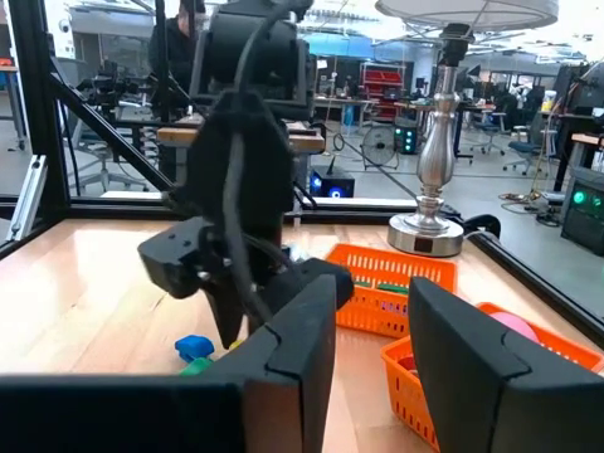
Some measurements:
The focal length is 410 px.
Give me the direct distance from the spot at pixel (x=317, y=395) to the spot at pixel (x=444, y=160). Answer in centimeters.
61 cm
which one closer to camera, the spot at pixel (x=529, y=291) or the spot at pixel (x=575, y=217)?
the spot at pixel (x=529, y=291)
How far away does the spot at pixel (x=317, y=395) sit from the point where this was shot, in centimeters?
7 cm
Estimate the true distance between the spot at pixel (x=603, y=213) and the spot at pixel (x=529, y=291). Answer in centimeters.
303 cm
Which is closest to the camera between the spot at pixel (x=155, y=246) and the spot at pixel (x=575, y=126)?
the spot at pixel (x=155, y=246)
